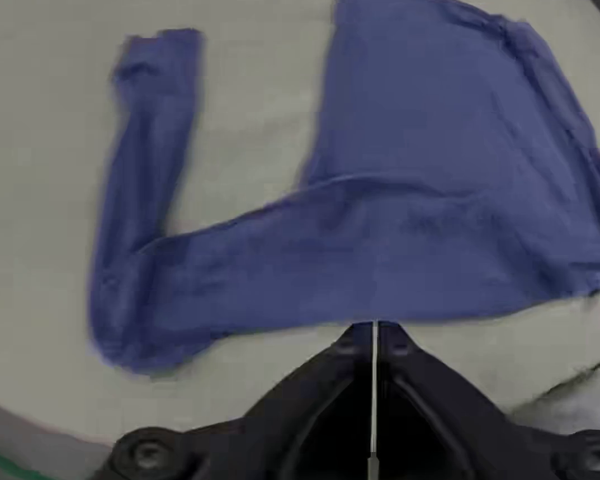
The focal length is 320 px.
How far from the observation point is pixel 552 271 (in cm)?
24.9

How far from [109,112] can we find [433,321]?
338 millimetres

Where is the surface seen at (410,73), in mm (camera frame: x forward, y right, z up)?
(306, 119, 186)

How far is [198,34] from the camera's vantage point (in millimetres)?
289

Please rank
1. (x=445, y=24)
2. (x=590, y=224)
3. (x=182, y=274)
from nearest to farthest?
(x=182, y=274)
(x=590, y=224)
(x=445, y=24)

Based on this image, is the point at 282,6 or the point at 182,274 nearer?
the point at 182,274

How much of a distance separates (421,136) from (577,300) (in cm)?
25.6

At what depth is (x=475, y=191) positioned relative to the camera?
0.886 ft

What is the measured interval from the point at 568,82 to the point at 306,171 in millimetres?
495

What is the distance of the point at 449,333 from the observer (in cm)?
23.8

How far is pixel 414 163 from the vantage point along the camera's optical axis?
0.27 m

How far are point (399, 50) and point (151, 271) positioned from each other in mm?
345

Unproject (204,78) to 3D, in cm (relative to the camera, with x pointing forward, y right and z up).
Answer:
(27.5, -9.9, 15.0)

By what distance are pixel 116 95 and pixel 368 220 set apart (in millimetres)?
265

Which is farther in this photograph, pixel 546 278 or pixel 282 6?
pixel 282 6

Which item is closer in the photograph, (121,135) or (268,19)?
(121,135)

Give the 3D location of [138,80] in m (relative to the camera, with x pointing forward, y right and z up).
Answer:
(0.265, -0.166, 0.144)

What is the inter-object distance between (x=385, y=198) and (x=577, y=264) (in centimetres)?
23.0

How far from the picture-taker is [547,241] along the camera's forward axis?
0.847 ft

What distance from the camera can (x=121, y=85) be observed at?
262 mm

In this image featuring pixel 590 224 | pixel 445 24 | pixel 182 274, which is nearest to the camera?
pixel 182 274

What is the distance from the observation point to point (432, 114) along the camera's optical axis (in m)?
0.29

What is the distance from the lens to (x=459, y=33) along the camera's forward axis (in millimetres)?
342
